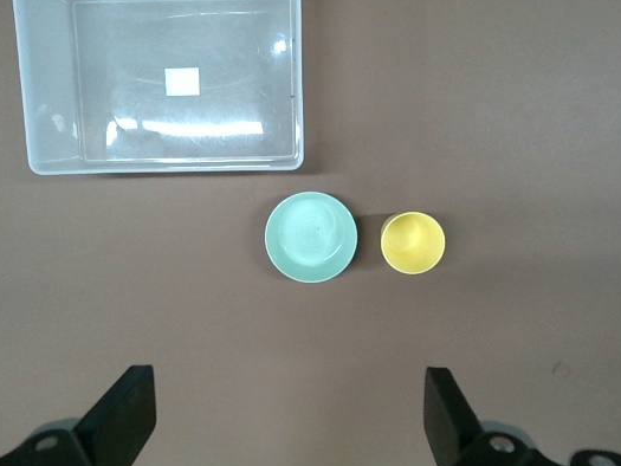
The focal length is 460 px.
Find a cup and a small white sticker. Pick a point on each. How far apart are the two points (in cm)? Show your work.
Cup: pixel (413, 240), depth ~ 60.2 cm
Small white sticker: pixel (181, 81), depth ~ 61.1 cm
Gap in the image plane ~ 37.4 cm
Depth gap = 61.1 - 60.2 = 0.9 cm
Total distance = sqrt(gap in the image plane**2 + depth gap**2) = sqrt(37.4**2 + 0.9**2) = 37.4 cm
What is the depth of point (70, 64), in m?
0.61
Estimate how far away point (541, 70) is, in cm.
60.8
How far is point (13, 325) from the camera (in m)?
0.65
